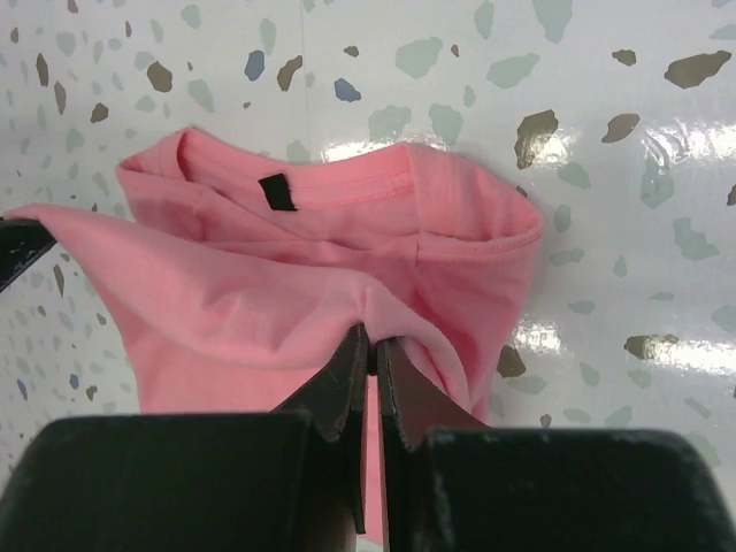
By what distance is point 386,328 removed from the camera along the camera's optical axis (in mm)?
138

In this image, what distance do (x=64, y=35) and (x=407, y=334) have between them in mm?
312

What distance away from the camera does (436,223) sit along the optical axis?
20.0 centimetres

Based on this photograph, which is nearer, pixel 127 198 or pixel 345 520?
pixel 345 520

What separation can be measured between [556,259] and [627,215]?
0.107 feet

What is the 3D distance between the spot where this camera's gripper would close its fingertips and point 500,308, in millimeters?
72

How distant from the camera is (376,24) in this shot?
0.672 feet

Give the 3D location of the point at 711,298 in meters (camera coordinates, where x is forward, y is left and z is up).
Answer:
(0.176, -0.131, -0.006)

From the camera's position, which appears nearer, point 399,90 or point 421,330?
point 421,330

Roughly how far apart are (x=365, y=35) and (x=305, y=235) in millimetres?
101

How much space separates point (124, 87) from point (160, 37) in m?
0.043

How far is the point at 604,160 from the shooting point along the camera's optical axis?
180mm

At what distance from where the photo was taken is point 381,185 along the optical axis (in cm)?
21.7

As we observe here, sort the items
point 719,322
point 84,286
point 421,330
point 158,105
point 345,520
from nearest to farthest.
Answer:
point 345,520 < point 421,330 < point 719,322 < point 158,105 < point 84,286

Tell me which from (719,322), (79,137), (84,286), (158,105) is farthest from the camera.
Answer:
(84,286)

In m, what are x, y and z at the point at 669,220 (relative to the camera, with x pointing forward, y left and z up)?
(0.175, -0.115, 0.025)

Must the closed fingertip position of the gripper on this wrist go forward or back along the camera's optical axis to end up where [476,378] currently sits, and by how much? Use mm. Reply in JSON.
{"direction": "forward", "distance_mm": 54}

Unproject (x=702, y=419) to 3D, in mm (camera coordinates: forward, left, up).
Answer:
(187, -136, -57)

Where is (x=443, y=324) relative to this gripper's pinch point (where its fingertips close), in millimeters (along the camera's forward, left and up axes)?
(53, -31, -1)

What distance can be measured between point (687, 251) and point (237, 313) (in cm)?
17.6

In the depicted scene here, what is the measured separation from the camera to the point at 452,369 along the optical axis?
0.551 ft

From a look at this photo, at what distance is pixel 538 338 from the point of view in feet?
0.683

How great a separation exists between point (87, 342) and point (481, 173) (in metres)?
0.337

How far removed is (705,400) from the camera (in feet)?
0.607

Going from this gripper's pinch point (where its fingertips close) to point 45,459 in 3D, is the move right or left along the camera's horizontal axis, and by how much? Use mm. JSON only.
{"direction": "left", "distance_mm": 22}

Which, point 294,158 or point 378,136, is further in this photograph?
point 294,158

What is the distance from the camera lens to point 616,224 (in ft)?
0.602
